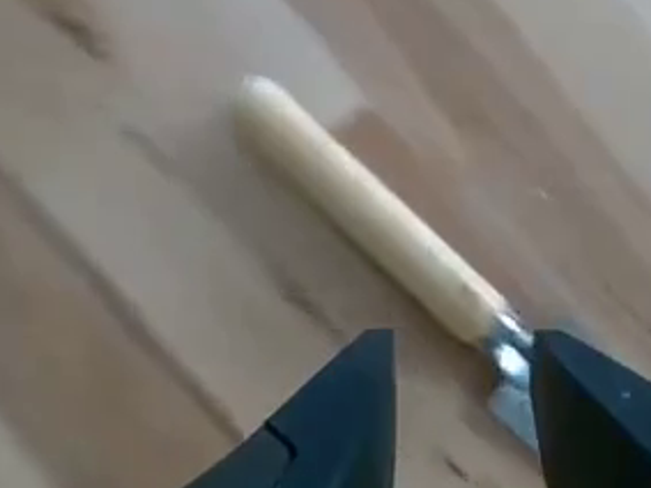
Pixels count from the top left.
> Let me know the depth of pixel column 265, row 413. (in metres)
0.210 metres.
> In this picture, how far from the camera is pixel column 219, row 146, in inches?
8.6 inches.
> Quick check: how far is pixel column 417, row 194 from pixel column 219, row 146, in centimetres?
5.9 centimetres.
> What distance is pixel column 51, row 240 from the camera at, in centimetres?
20.8 centimetres.
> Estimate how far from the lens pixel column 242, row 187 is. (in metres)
0.216 metres.
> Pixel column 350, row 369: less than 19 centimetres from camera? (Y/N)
Y.
